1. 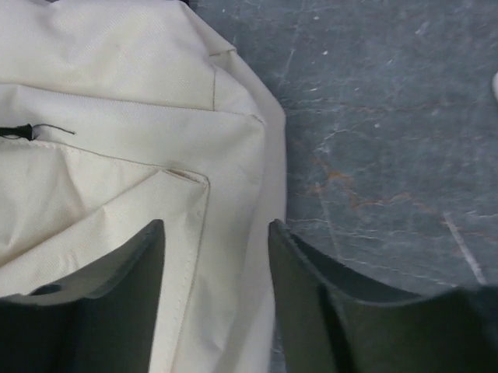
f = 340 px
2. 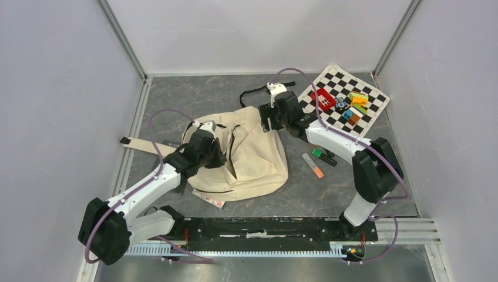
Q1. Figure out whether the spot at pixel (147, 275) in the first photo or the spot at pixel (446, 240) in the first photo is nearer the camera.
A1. spot at pixel (147, 275) in the first photo

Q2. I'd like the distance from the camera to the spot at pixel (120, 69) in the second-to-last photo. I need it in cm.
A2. 17

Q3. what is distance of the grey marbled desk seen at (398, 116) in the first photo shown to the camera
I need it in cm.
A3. 24

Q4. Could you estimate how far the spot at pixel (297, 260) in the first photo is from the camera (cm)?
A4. 10

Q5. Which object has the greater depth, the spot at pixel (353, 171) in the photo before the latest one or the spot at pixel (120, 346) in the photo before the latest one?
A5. spot at pixel (353, 171) in the photo before the latest one

